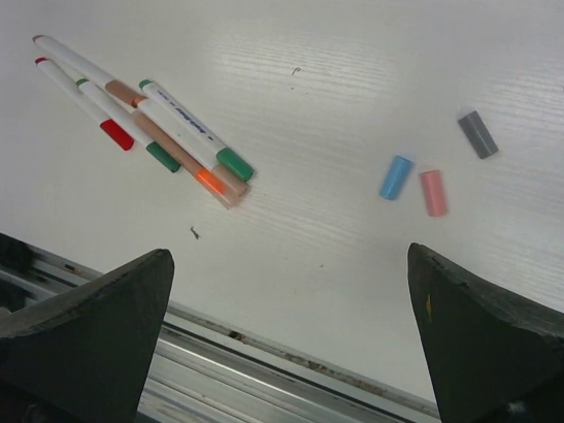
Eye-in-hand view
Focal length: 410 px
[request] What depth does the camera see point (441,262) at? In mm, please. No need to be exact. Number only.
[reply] 118
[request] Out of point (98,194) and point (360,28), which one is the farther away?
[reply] point (98,194)
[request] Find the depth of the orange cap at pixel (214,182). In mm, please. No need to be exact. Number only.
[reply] 330
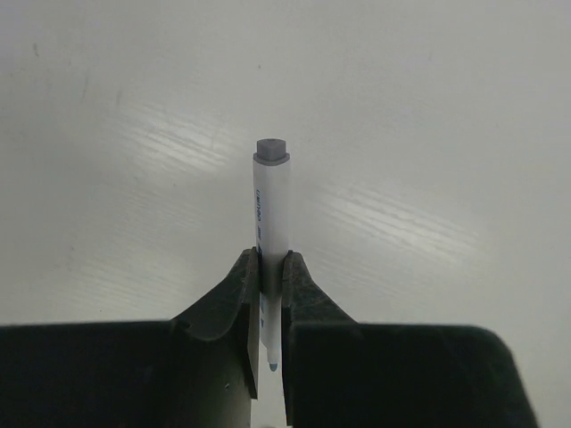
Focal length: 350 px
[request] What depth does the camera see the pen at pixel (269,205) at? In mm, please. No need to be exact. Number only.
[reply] 122
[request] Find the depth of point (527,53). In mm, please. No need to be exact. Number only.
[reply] 263
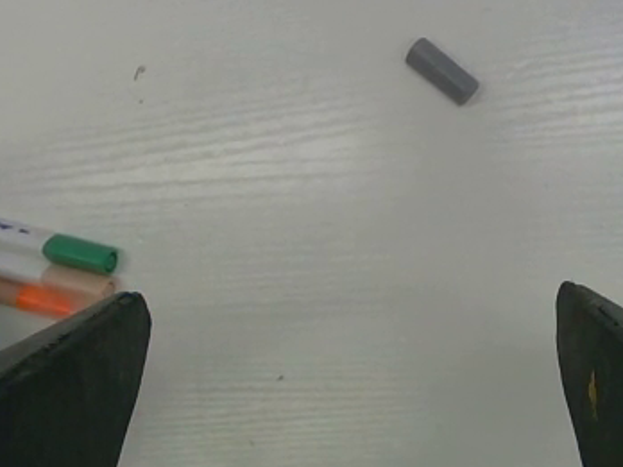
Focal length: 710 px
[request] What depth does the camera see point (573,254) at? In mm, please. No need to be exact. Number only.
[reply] 278
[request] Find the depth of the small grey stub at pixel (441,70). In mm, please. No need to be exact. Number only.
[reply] 281
